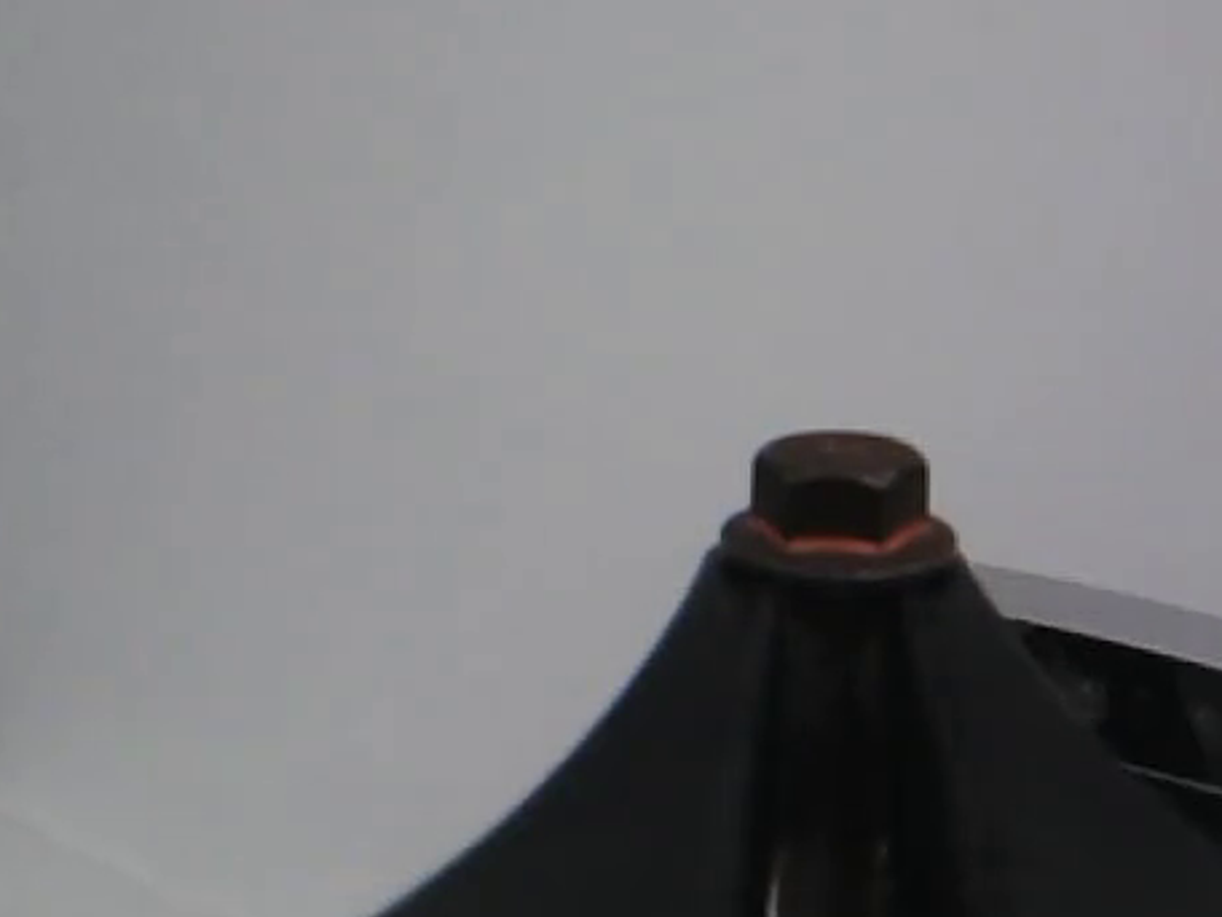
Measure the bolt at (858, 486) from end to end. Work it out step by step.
Physical span ≈ 1.5 cm
Edges: (754, 486), (925, 486)
Span in pixels = 925 − 754 = 171 px
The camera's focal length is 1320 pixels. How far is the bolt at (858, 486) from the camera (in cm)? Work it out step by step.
Depth = focal length × physical span / span in pixels = 1320 × 1.5 / 171 = 11.6 cm
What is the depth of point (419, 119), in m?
0.57
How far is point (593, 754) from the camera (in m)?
0.08
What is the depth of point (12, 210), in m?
0.60
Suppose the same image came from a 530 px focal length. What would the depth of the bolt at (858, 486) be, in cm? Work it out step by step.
Depth = focal length × physical span / span in pixels = 530 × 1.5 / 171 = 4.6 cm
